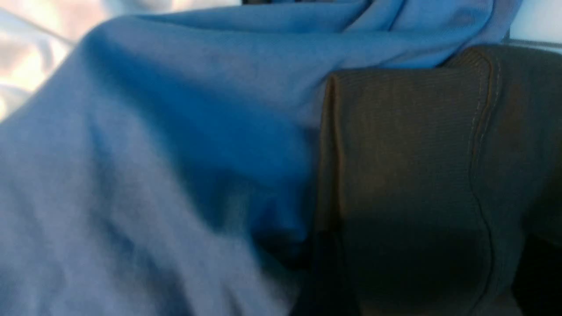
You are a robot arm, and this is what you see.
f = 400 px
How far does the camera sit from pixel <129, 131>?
102 millimetres or so.
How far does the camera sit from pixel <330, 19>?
126 millimetres or so.
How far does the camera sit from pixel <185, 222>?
104 millimetres or so.
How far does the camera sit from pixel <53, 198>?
101 millimetres or so.
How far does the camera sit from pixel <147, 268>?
105 millimetres or so.
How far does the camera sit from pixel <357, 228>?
124 millimetres or so.
